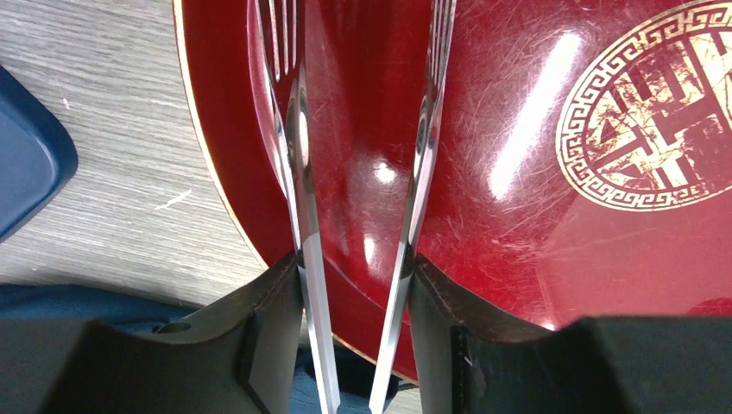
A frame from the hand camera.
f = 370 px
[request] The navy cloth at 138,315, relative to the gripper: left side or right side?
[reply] For the navy cloth at 138,315, it's left.
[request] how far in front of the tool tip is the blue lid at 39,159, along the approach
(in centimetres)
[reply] About 3.7 centimeters, forward only.
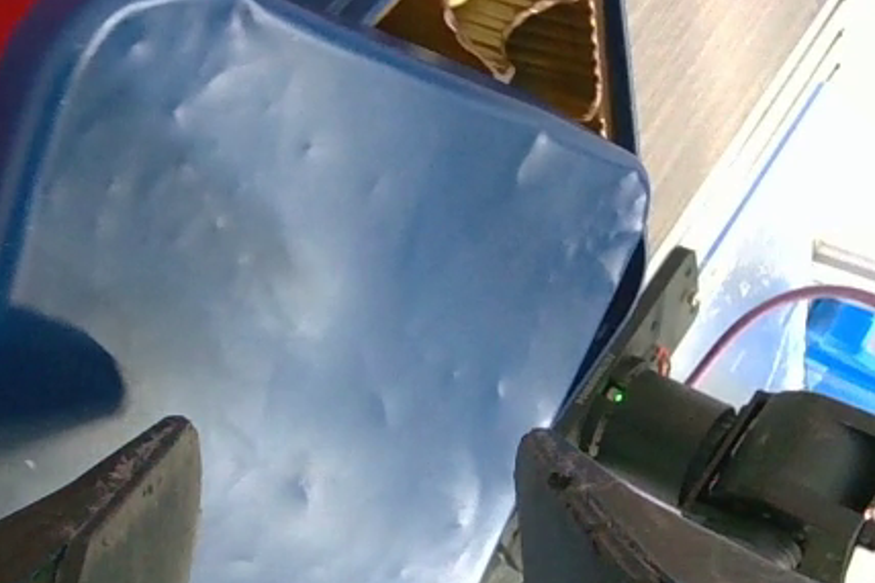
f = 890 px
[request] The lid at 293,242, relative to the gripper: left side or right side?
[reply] For the lid at 293,242, it's left.
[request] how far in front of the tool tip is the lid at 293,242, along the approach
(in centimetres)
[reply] About 2.8 centimeters, forward only.
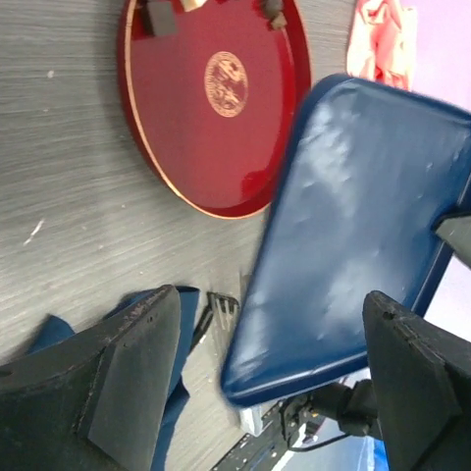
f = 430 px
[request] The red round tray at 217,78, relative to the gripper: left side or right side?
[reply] For the red round tray at 217,78, it's left.
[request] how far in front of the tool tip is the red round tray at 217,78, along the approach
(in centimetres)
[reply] About 35.3 centimeters, forward only.
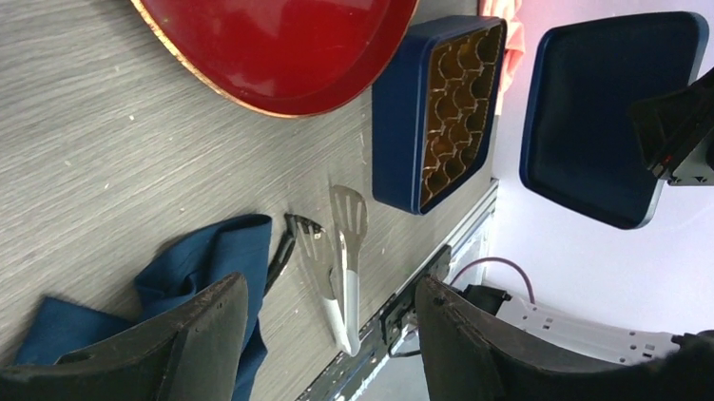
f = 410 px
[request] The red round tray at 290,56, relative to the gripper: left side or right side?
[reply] For the red round tray at 290,56, it's left.
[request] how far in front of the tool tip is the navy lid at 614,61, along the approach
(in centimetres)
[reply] About 28.7 centimeters, forward only.
